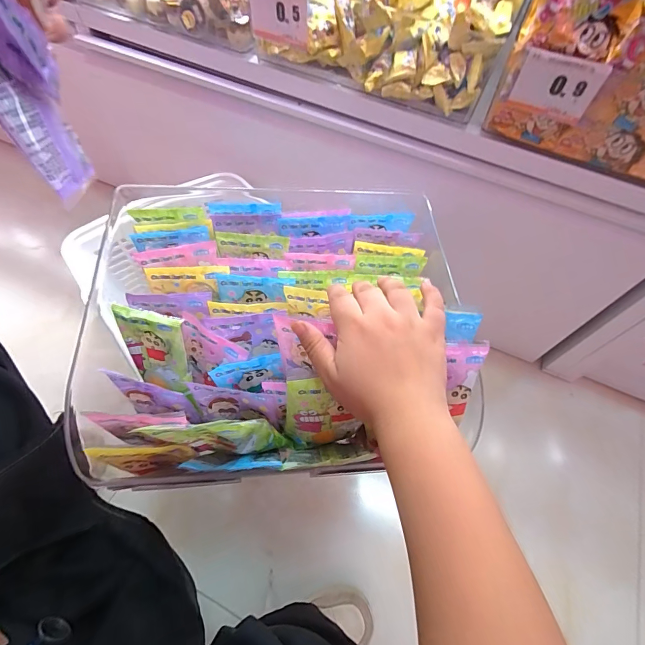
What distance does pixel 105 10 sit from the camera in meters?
0.569

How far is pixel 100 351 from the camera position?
25.22 inches

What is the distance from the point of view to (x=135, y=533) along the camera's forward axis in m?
0.385

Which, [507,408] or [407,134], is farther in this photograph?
[507,408]

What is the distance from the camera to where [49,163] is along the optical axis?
264 millimetres

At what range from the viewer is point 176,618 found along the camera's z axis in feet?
0.974

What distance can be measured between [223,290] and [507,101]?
390mm

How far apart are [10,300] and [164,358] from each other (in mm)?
611

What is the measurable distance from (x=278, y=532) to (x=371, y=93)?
2.141ft

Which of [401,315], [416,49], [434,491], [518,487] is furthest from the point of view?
[518,487]

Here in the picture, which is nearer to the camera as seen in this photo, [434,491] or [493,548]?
[493,548]

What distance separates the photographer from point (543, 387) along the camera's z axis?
712 millimetres

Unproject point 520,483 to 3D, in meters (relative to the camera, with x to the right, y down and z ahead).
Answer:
(0.357, 0.291, 0.661)

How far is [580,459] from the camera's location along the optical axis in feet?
2.134

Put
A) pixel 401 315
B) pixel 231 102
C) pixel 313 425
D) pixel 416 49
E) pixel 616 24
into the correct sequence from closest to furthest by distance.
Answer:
pixel 401 315 < pixel 313 425 < pixel 616 24 < pixel 416 49 < pixel 231 102

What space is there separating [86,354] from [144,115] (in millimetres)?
446

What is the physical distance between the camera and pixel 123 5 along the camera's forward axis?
1.789 ft

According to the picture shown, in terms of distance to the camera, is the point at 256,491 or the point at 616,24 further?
the point at 256,491

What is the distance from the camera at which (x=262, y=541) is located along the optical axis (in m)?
0.569

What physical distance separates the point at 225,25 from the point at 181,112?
0.586 ft

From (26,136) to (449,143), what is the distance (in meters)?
0.457

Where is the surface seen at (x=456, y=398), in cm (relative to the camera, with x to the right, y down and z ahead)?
(11.0, 6.2, 30.0)

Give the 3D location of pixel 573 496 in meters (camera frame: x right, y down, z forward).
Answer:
(0.429, 0.298, 0.627)
